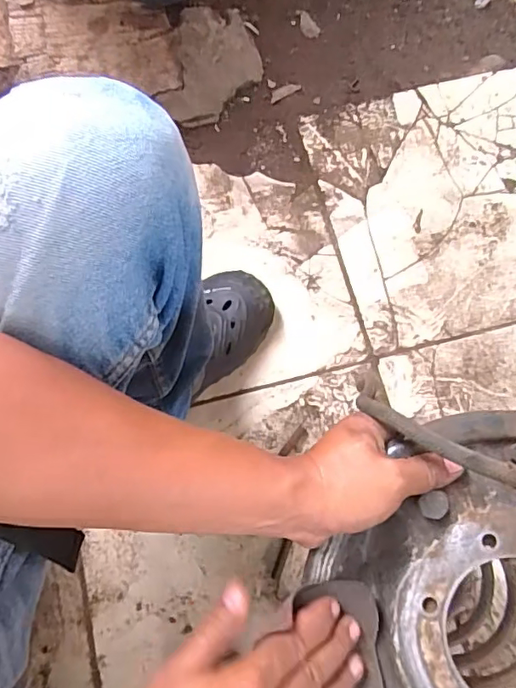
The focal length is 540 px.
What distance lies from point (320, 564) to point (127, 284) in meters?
0.23

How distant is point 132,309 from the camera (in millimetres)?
311

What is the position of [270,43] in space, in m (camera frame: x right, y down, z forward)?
(0.022, -0.489, 0.832)

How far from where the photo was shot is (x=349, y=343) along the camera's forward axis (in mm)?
716

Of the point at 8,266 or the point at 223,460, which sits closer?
the point at 8,266

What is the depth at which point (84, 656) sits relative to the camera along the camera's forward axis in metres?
0.62

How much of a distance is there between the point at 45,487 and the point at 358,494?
0.18 m

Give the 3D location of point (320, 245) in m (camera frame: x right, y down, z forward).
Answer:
(0.089, -0.144, 0.749)

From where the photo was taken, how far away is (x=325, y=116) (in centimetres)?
80.6

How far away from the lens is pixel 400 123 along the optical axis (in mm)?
793

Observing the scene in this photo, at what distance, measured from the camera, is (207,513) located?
31.9 centimetres

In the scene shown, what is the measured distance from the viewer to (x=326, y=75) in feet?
2.67

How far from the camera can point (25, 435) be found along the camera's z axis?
26.4 centimetres

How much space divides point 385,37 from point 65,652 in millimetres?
956

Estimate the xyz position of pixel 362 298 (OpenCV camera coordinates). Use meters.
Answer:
(0.144, -0.066, 0.726)

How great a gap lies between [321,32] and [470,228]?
415mm

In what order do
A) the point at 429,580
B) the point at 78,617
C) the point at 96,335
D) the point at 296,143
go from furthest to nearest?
1. the point at 296,143
2. the point at 78,617
3. the point at 429,580
4. the point at 96,335

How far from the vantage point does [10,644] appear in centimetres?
34.9

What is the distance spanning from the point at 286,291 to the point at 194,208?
1.302 ft

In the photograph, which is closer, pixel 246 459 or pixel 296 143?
pixel 246 459

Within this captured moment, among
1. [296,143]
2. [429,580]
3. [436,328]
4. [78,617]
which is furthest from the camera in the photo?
[296,143]

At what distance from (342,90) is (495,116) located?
0.24m

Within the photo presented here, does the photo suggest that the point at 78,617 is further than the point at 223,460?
Yes
